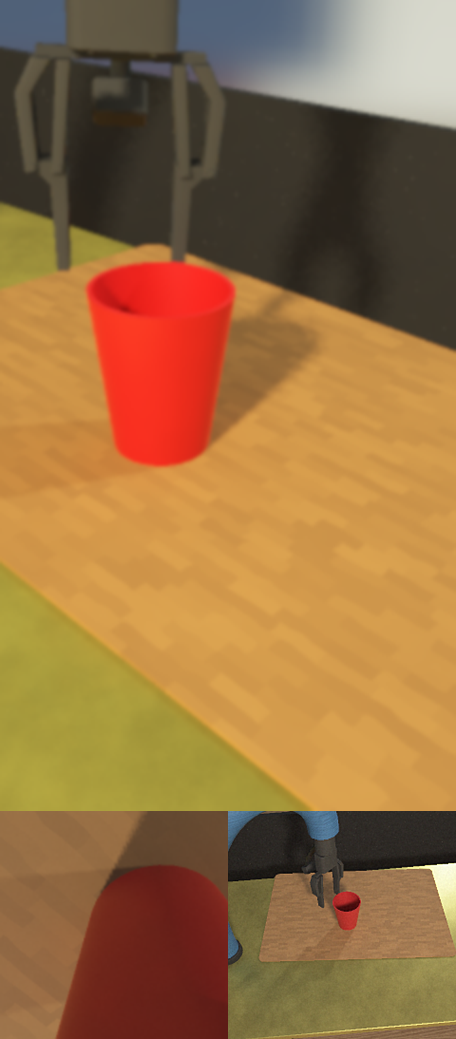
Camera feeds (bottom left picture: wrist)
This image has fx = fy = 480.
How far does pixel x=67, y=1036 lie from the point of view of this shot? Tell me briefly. The depth is 126 mm.
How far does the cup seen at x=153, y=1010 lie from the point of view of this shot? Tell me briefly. The depth is 112 mm.
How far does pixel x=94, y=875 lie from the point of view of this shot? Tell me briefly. The depth is 195 mm.
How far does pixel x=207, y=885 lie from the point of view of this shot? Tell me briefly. The depth is 184 mm.
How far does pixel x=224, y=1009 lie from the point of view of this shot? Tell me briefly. The depth is 110 mm.
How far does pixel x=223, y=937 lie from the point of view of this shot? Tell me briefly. The depth is 143 mm.
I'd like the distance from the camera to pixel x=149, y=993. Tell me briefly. 118 mm.
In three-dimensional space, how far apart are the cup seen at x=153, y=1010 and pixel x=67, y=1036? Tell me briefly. My estimate is 27 mm.
